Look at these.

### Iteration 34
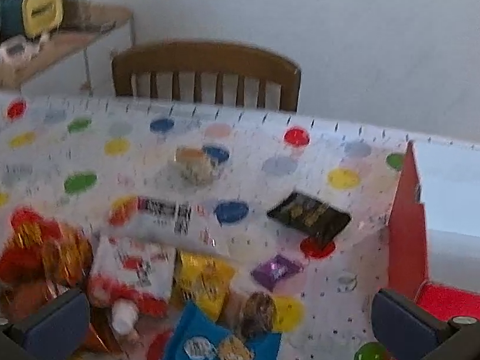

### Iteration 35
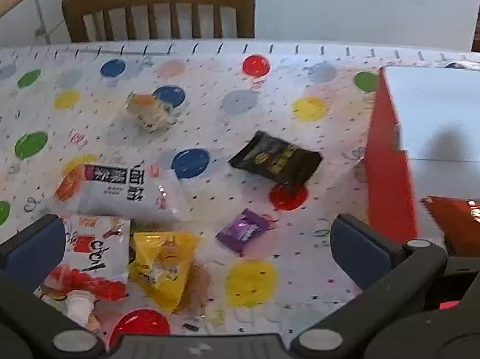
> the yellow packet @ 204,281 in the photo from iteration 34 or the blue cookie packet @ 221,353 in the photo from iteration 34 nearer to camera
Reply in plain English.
Closer: the blue cookie packet
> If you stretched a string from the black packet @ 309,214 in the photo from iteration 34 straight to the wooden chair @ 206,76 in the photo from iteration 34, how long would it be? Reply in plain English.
Looks like 67.6 cm.
